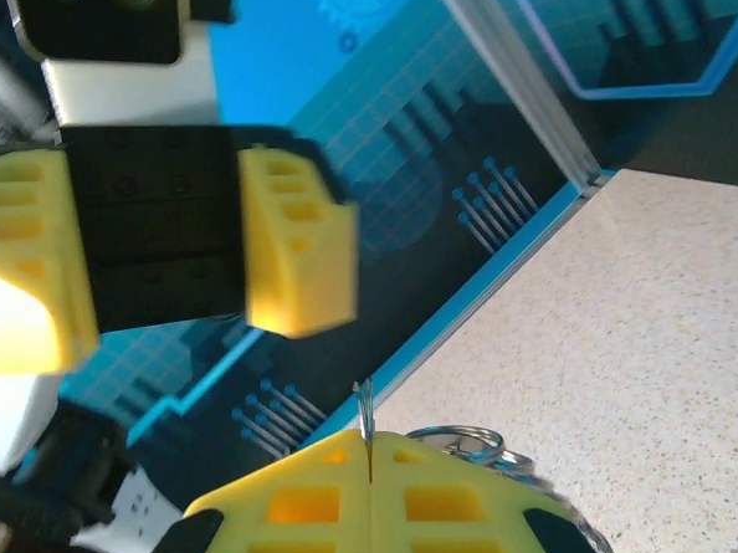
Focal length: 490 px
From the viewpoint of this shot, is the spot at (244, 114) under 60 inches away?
yes
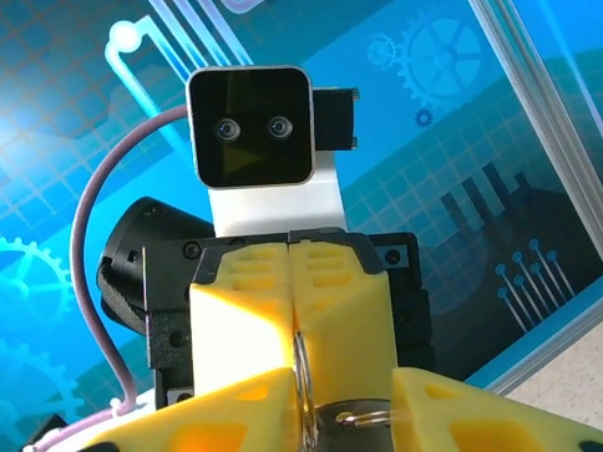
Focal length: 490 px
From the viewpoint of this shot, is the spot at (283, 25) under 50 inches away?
yes
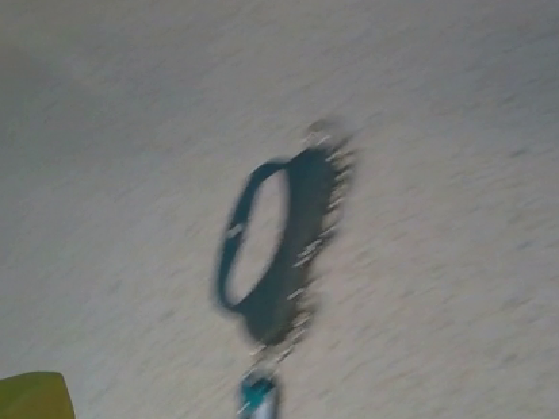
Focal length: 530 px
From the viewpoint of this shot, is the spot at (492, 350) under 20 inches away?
yes
